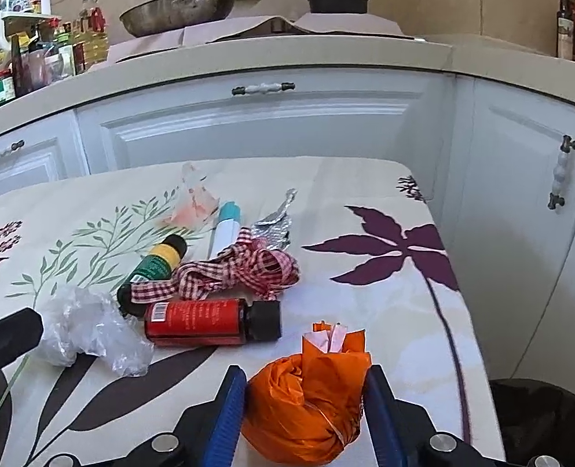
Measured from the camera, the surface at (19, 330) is 116 mm away.
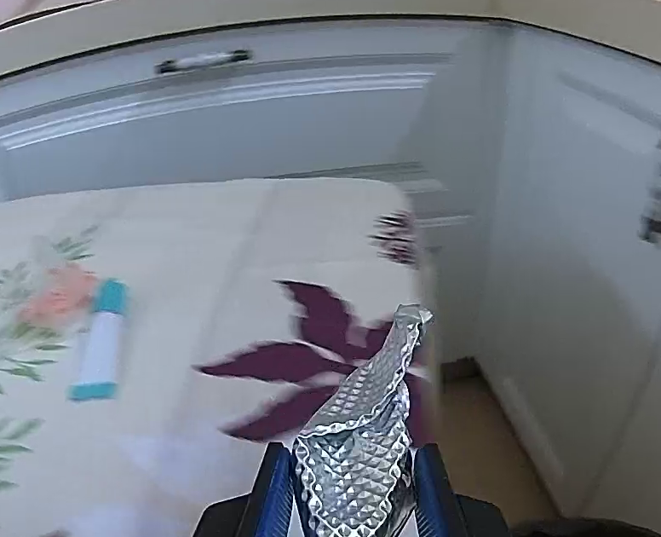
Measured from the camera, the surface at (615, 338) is 541 mm away.
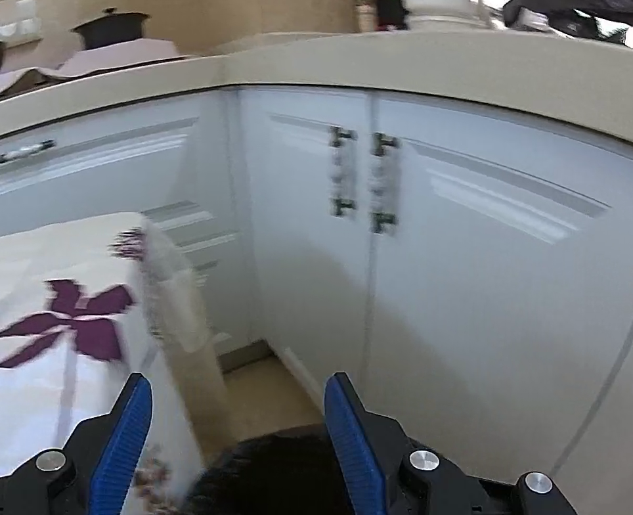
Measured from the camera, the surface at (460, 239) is 398 mm away.
